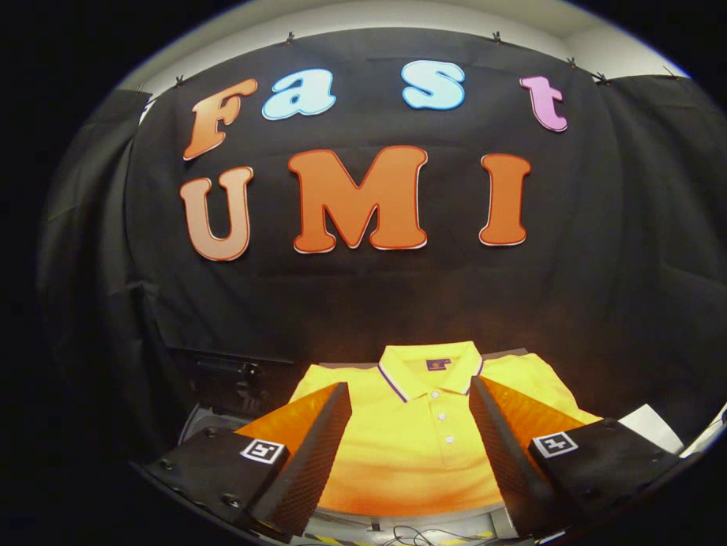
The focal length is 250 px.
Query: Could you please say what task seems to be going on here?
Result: A two-fingered gripper seems to be handling or folding a yellow polo shirt.
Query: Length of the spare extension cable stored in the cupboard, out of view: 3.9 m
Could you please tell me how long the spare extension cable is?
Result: 3.9 m
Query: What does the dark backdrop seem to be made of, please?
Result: It seems to be made of black fabric.
Query: Is the distance from the camera to the black cloth wall at (607, 287) greater than the distance to the folded yellow polo shirt at (424, 429)?
Result: yes
Query: How far from the camera would you say the point at (505, 318) is? A rough figure will do. Use a full sentence.
Result: The point at (505, 318) lies at roughly 0.83 metres from the camera.
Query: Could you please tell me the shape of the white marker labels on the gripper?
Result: Roughly square
